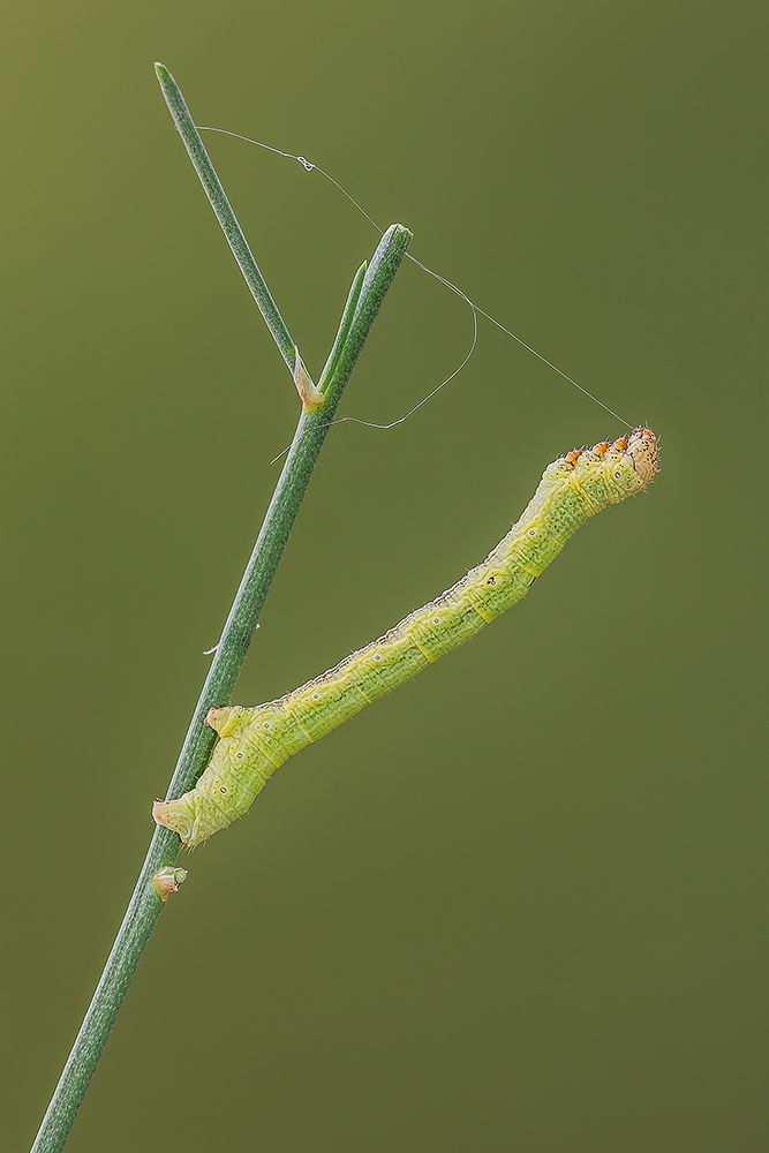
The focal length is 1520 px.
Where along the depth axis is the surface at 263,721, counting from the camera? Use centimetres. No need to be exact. roughly 7 cm
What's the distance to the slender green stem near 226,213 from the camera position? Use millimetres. roughly 61 mm
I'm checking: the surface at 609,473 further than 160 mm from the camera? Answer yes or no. no
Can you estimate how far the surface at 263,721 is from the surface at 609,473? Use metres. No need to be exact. roughly 0.02 m
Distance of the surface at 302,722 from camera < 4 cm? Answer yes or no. no
